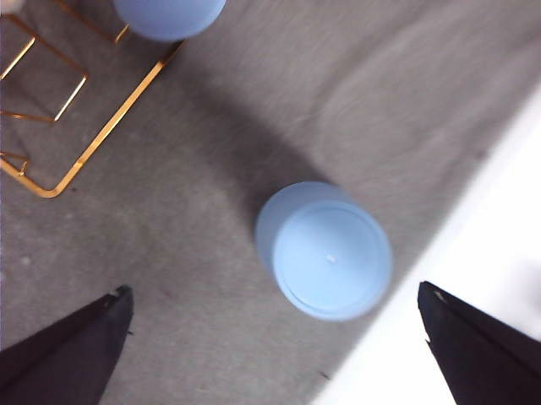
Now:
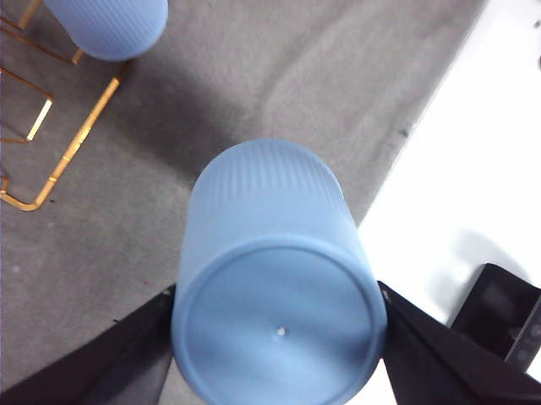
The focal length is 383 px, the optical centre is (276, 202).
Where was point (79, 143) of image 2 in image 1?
[111, 128]
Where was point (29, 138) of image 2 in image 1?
[56, 118]
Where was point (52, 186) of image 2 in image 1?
[77, 173]
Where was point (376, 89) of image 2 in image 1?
[451, 104]
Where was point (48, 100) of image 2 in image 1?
[83, 78]
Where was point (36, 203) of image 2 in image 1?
[56, 190]
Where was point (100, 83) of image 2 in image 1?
[141, 67]
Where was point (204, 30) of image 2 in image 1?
[263, 18]
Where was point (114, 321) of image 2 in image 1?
[128, 333]
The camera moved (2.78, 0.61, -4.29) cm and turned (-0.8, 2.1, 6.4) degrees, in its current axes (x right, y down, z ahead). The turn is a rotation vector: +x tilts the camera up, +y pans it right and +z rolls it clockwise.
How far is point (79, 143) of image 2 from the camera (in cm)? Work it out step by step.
In image 1: (111, 128)
Lens distortion: small
Corrected for the turn = (111, 128) rotated by (0.8, -2.1, -6.4) degrees = (86, 141)
Disparity in x = 86 - 79 = 7 px, too small to triangulate
Depth ~ 35.1 cm
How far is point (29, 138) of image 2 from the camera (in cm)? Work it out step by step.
In image 1: (56, 118)
Lens distortion: small
Corrected for the turn = (56, 118) rotated by (0.8, -2.1, -6.4) degrees = (28, 137)
Disparity in x = 28 - 29 = -1 px, too small to triangulate
Depth ~ 34.7 cm
